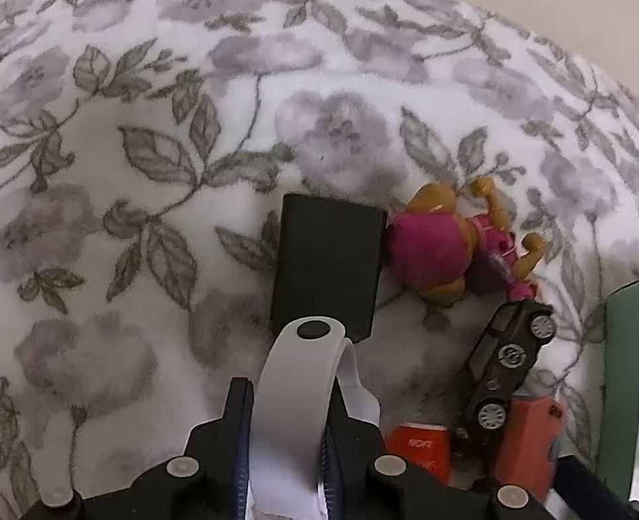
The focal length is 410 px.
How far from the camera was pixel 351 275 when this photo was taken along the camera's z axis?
15.2 cm

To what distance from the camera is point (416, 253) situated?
0.506 feet

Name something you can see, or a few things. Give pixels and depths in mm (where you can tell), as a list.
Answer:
- black adapter (326, 264): 152 mm
- blanket (16, 228): 167 mm
- white band (296, 407)

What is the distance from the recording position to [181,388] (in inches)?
6.04

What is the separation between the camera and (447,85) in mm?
234

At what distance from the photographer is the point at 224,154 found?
0.641ft

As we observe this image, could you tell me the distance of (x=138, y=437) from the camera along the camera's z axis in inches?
5.63

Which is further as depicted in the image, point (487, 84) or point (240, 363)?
point (487, 84)

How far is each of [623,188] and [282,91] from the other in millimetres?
243

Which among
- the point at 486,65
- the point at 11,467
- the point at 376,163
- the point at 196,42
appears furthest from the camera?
the point at 486,65

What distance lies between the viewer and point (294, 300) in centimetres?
14.7

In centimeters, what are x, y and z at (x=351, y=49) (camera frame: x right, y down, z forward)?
(2.3, -13.4, 23.5)

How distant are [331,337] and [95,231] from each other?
0.130m

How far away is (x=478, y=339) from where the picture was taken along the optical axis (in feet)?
0.528

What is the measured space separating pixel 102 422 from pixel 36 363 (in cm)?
4.3

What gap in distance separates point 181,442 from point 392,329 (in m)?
0.101

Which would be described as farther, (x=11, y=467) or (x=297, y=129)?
(x=297, y=129)

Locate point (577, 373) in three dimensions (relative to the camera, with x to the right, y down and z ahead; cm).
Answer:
(13.8, 5.6, 17.8)
